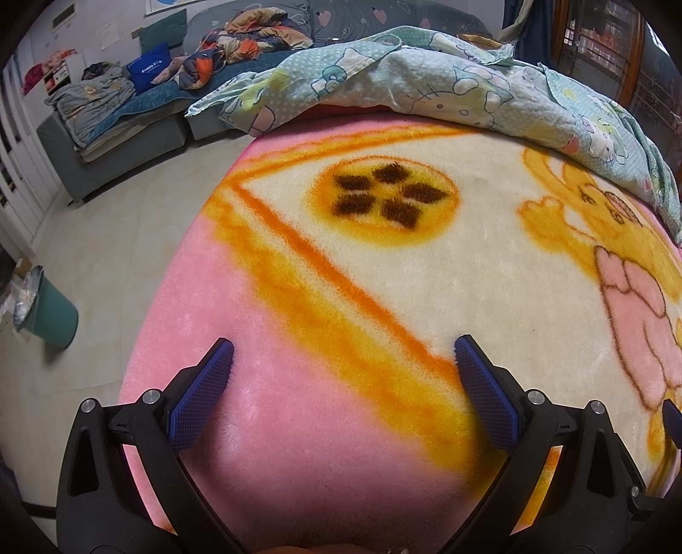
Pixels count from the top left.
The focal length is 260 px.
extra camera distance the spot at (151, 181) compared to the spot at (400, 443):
107.7 centimetres
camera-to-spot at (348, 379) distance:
9.6 centimetres
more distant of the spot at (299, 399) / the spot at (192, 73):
The spot at (192, 73)
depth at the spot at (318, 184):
16.2 centimetres
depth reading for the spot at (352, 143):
19.3 centimetres
